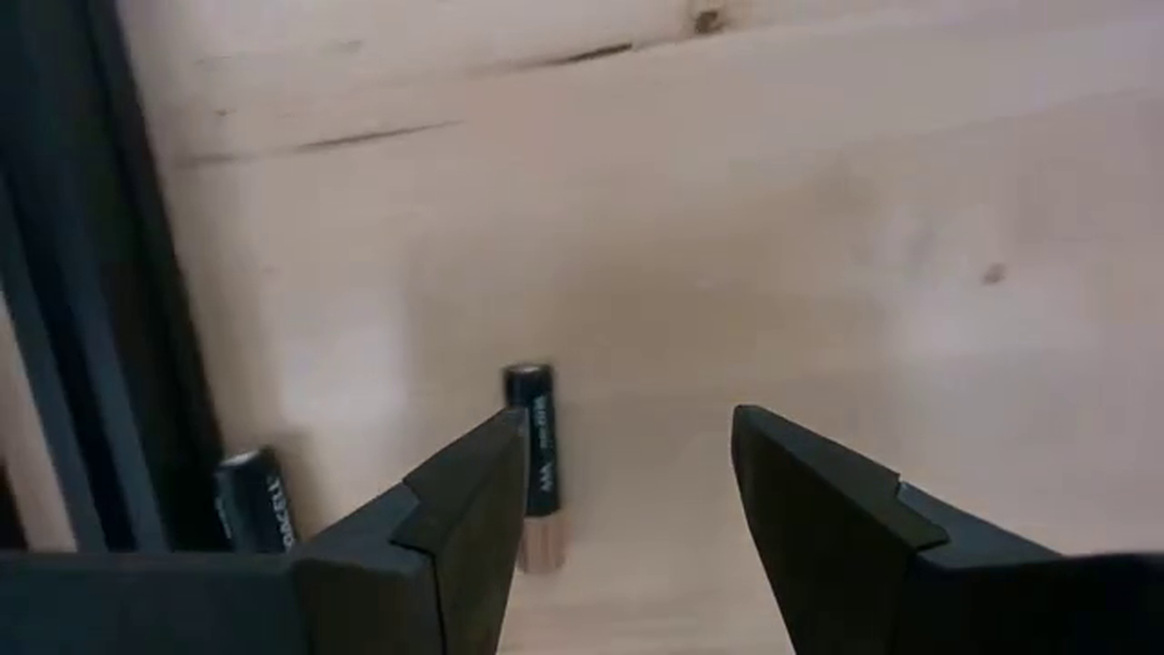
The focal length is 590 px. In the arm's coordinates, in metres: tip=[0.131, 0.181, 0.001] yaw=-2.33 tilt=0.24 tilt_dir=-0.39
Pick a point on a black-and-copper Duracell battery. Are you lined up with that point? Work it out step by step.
Black-and-copper Duracell battery: pixel (528, 375)
Where the gripper would land: (640, 413)
Gap right in the image ≈ -0.023 m
Gap up in the image ≈ 0.008 m
Image right, in the arm's axes = (cos(yaw), sin(yaw)) = (cos(-2.33), sin(-2.33)) = (-0.688, -0.725)
Image up, in the arm's axes = (-sin(yaw), cos(yaw)) = (0.725, -0.688)
Move = gap right · image right + gap up · image up = -0.023 · (-0.688, -0.725) + 0.008 · (0.725, -0.688) = (0.022, 0.011) m
Target = tip + move = (0.131, 0.181) + (0.022, 0.011) = (0.153, 0.192) m
Length of the move = √(0.022² + 0.011²) = 0.025 m
Lined up (within 0.02 m)? 0.025 ≥ 0.02, so no
